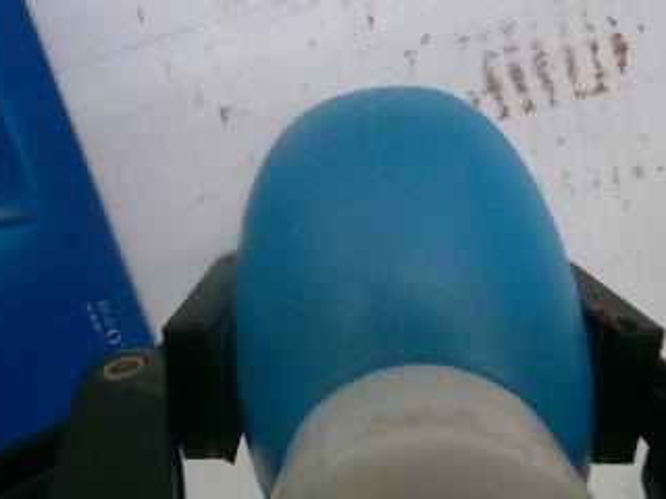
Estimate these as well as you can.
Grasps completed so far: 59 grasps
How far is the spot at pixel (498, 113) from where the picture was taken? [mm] 209
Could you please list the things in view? Blue and white bottle, black gripper jaws, shiny blue item, marked white surface
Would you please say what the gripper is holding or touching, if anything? The gripper is holding a rounded blue bottle-like object with a whitish cap between its jaws.
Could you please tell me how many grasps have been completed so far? 59 grasps
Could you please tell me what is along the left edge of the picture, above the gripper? It is a flat, glossy dark blue item with small pale printing on it, possibly a box or folder.
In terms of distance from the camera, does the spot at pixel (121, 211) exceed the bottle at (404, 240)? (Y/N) Y
